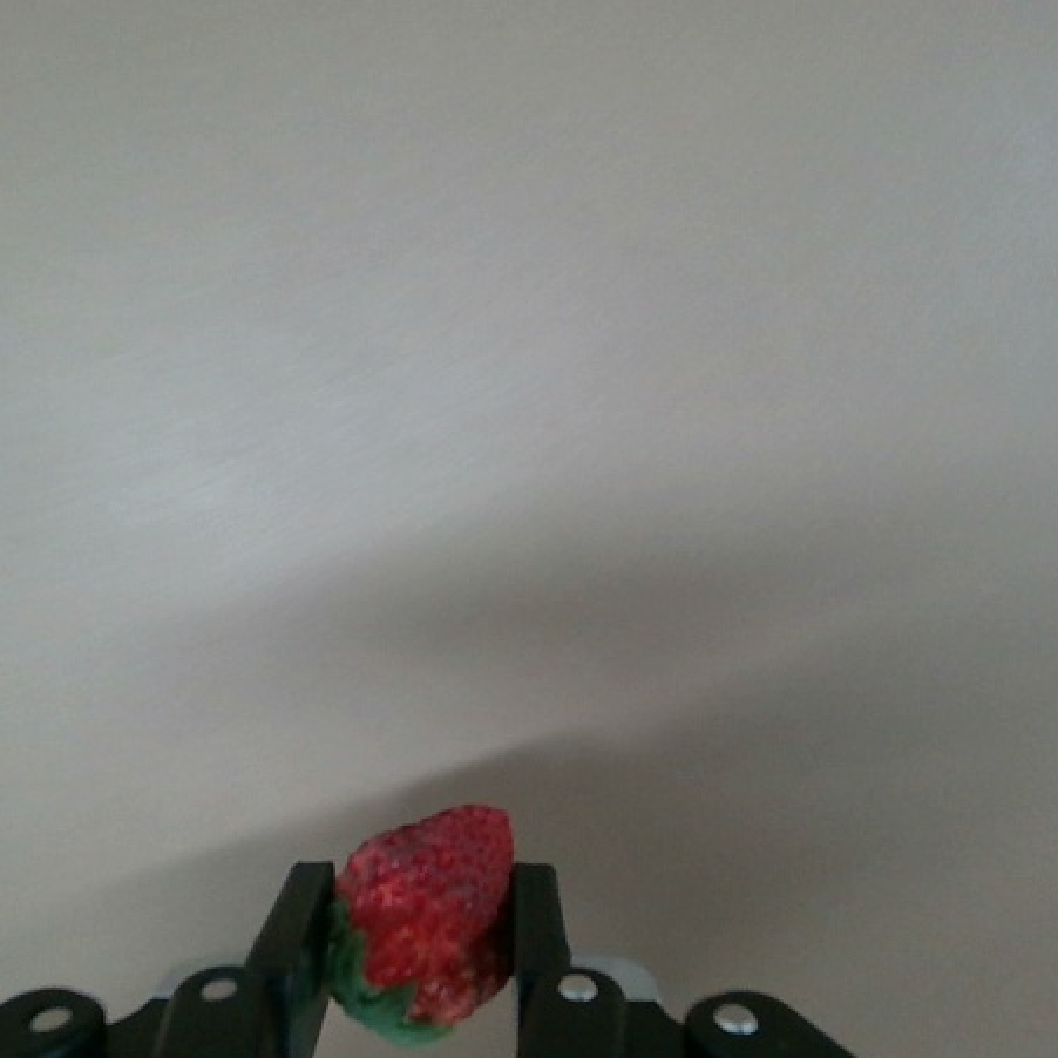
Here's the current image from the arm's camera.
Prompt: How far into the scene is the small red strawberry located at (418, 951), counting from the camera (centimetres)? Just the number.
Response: 13.6

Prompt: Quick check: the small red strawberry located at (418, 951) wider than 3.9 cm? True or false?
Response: false

